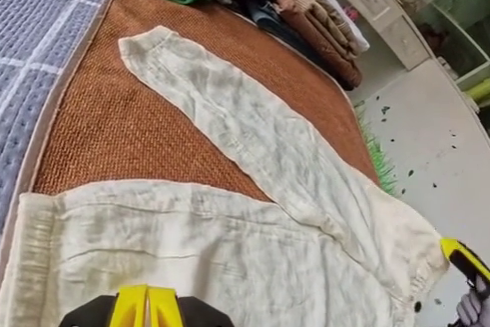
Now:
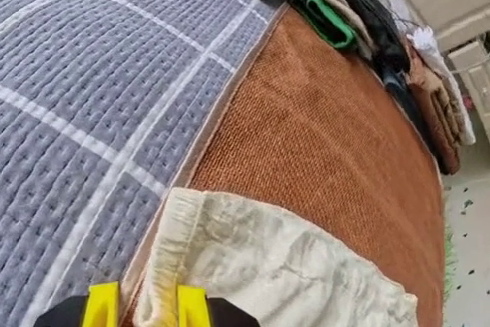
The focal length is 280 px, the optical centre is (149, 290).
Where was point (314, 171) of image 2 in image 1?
[184, 141]
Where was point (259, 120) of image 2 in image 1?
[100, 112]
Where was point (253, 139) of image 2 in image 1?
[97, 136]
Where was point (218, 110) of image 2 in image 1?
[44, 122]
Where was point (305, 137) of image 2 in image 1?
[164, 108]
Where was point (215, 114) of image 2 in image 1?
[41, 128]
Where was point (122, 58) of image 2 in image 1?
out of view
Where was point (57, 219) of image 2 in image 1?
out of view
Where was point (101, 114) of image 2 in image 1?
out of view
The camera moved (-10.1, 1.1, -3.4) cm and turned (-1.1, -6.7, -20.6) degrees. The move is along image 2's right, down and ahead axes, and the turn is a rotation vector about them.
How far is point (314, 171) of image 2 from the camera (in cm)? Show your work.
Match in image 1: (184, 141)
Lens distortion: too large to triangulate
Depth by eye: about 37.7 cm
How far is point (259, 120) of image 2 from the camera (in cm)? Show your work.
Match in image 1: (100, 112)
Lens distortion: too large to triangulate
Depth by eye: about 34.5 cm
